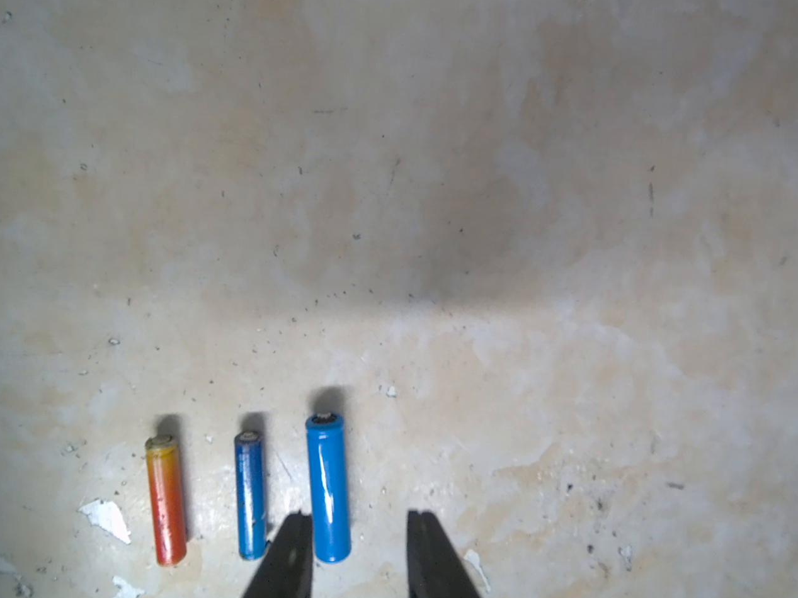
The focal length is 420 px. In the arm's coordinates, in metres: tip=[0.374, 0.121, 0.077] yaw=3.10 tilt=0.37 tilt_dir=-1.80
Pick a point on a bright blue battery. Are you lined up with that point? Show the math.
Bright blue battery: pixel (327, 444)
Going straight down, the gripper lands at: (331, 439)
Gap right in the image ≈ -0.001 m
Gap up in the image ≈ -0.002 m
Image right, in the arm's axes = (cos(yaw), sin(yaw)) = (cos(3.10), sin(3.10)) = (-0.999, 0.042)
Image up, in the arm's axes = (-sin(yaw), cos(yaw)) = (-0.042, -0.999)
Move = gap right × image right + gap up × image up = -0.001 × (-0.999, 0.042) + (-0.002) × (-0.042, -0.999) = (0.001, 0.002) m
Goal = tip + move = (0.374, 0.121) + (0.001, 0.002) = (0.375, 0.123) m
Length of the move = √(0.001² + 0.002²) = 0.002 m
Lined up (within 0.02 m)? 0.002 < 0.02, so yes
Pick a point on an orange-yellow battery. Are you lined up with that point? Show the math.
Orange-yellow battery: pixel (163, 444)
Going straight down, the gripper lands at: (331, 439)
Gap right in the image ≈ -0.058 m
Gap up in the image ≈ -0.002 m
Image right, in the arm's axes = (cos(yaw), sin(yaw)) = (cos(3.10), sin(3.10)) = (-0.999, 0.042)
Image up, in the arm's axes = (-sin(yaw), cos(yaw)) = (-0.042, -0.999)
Move = gap right × image right + gap up × image up = -0.058 × (-0.999, 0.042) + (-0.002) × (-0.042, -0.999) = (0.058, 0.000) m
Goal = tip + move = (0.374, 0.121) + (0.058, 0.000) = (0.432, 0.121) m
Length of the move = √(0.058² + 0.000²) = 0.058 m
Lined up (within 0.02 m)? 0.058 ≥ 0.02, so no
